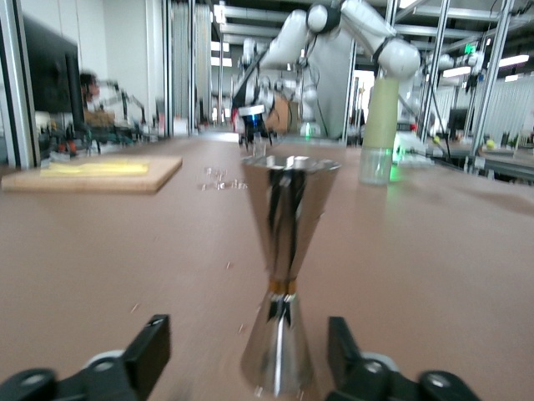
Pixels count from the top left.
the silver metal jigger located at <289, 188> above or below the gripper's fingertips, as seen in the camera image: above
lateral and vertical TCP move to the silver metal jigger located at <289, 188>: 19 mm right, then 71 mm up
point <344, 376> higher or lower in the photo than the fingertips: lower
